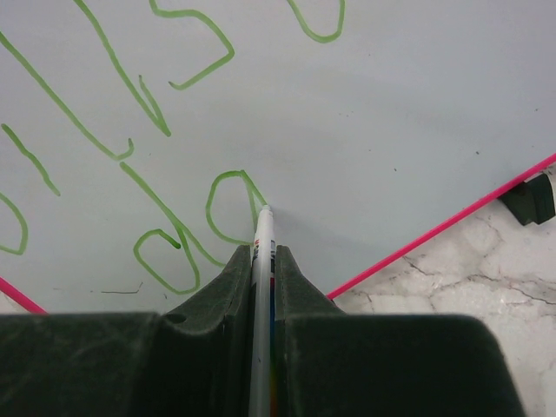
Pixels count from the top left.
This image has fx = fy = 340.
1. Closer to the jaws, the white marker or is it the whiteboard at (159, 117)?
The white marker.
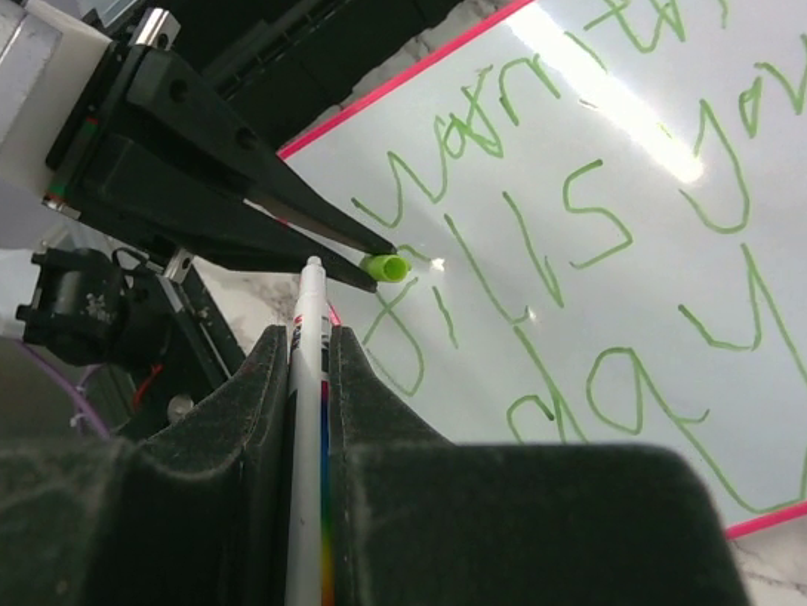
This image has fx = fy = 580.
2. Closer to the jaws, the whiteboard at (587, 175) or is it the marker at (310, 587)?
The marker.
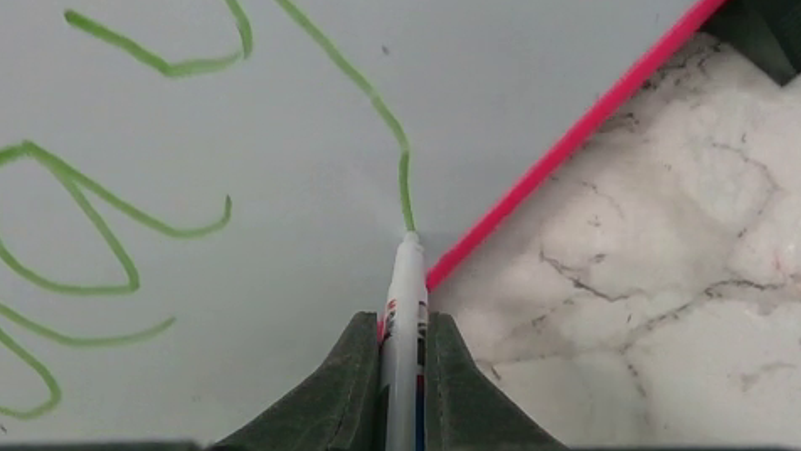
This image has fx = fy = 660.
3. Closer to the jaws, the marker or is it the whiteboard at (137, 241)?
The marker.
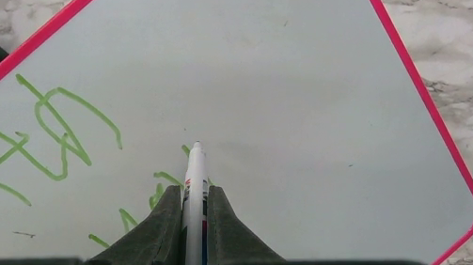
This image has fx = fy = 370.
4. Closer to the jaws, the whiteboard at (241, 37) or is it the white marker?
The white marker.
